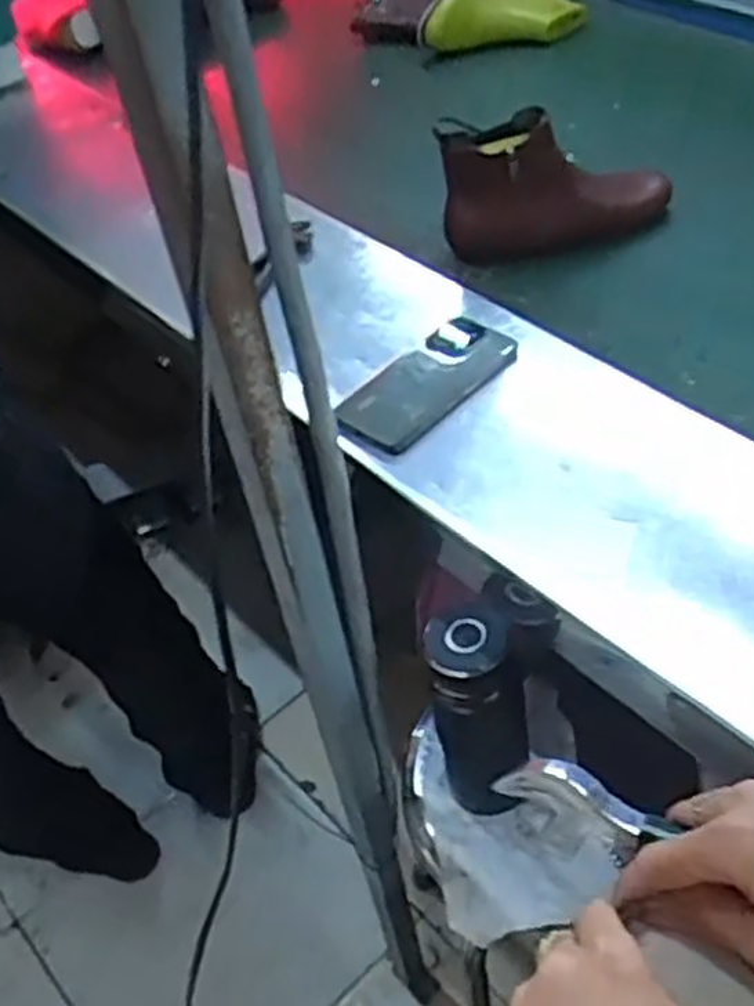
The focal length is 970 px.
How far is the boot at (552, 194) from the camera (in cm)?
105.6
